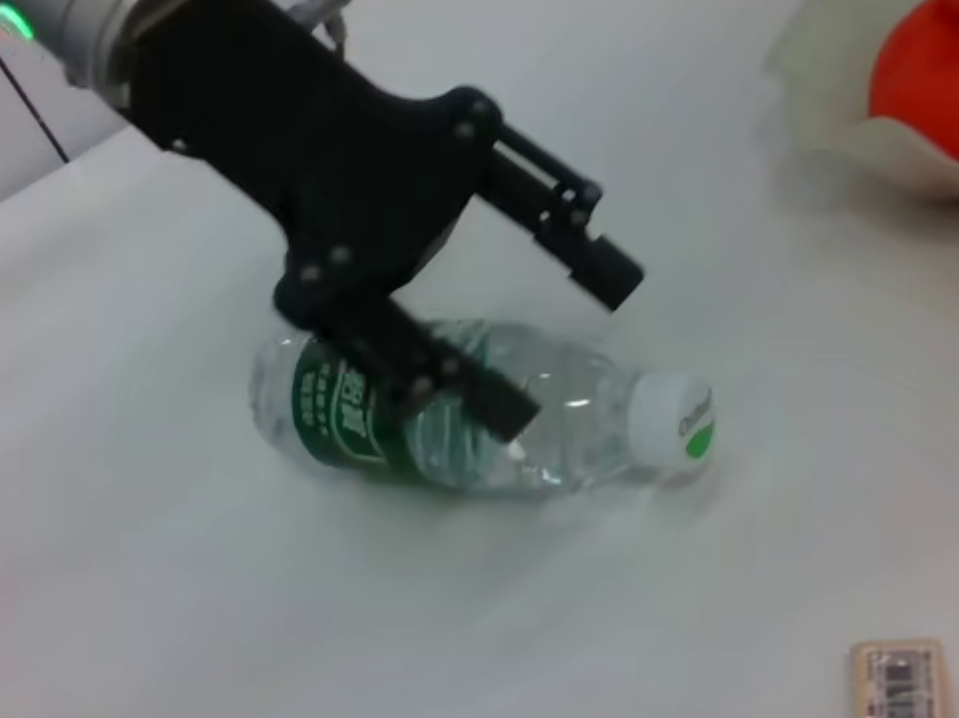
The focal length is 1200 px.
Prompt: Quick one: is the white cap at pixel column 671, row 404 under 0.07 m wide? True or false?
Response: true

Prompt: The bottle at pixel column 609, row 422 is how far from the camera (m)? Answer in a sentence.
Response: From where the picture was taken, the bottle at pixel column 609, row 422 is about 0.39 m away.

Prompt: Checking: how far is the bottle at pixel column 609, row 422 from the tan eraser at pixel column 898, row 673 (m)? Answer in a sentence.
Response: The segment joining the bottle at pixel column 609, row 422 and the tan eraser at pixel column 898, row 673 has a length of 0.12 m.

